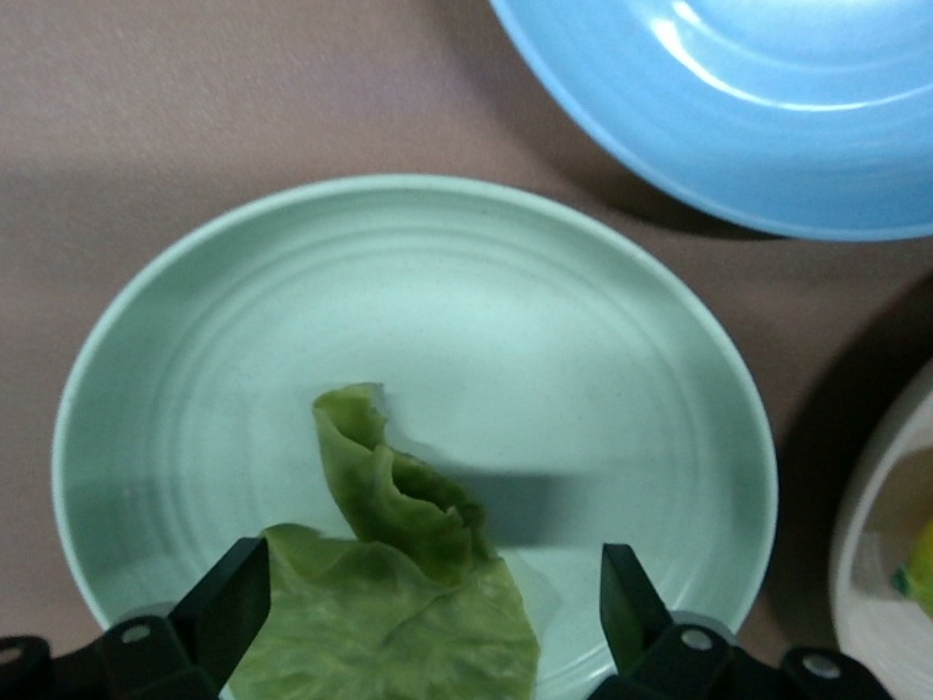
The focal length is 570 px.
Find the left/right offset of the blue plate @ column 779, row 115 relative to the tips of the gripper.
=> Should be 0.085 metres right.
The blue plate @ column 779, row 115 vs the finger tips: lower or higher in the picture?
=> The blue plate @ column 779, row 115 is higher in the picture.
